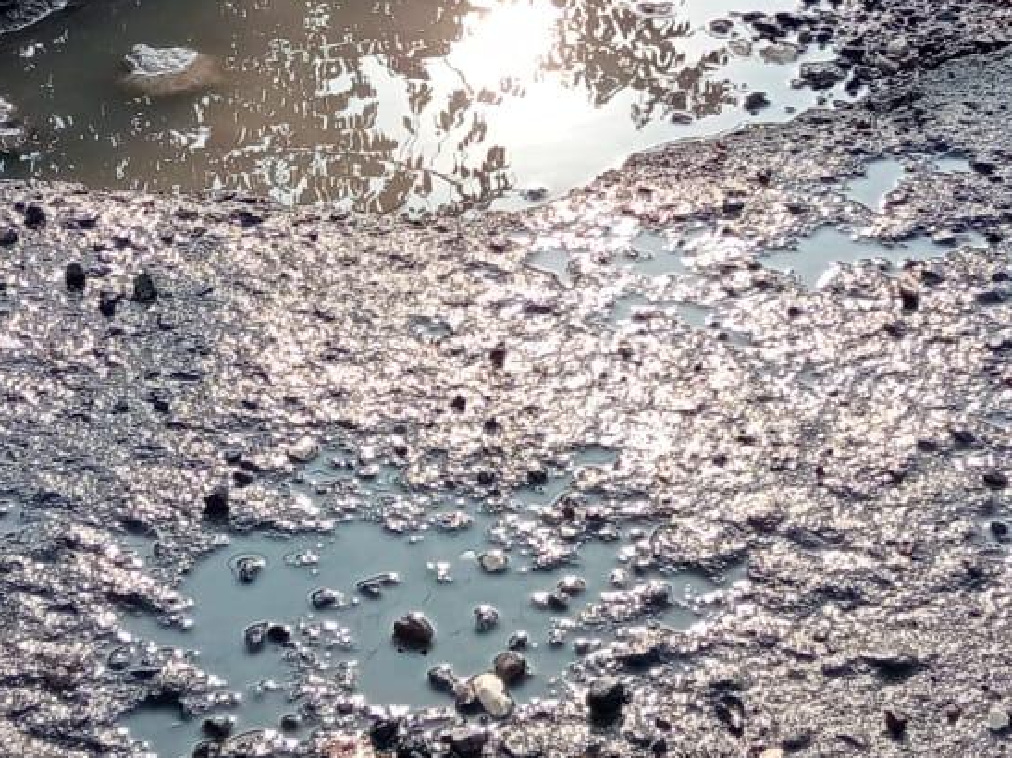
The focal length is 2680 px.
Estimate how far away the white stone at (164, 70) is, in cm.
359.6
